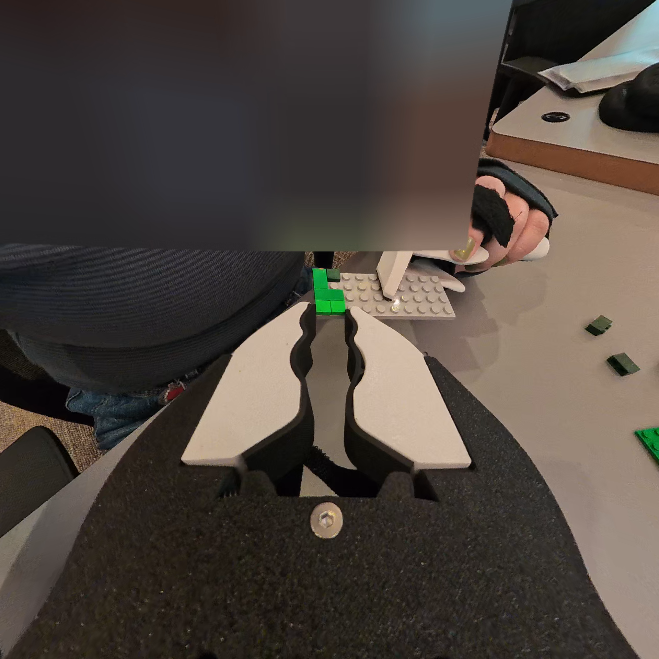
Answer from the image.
Along the camera's viewing axis, the green plate at (650, 444) is 19 centimetres out.
Along the camera's viewing axis, the surface at (444, 406) is 8 centimetres out.
The nearer to the camera, of the surface at (27, 340) and the surface at (434, 292), is the surface at (434, 292).
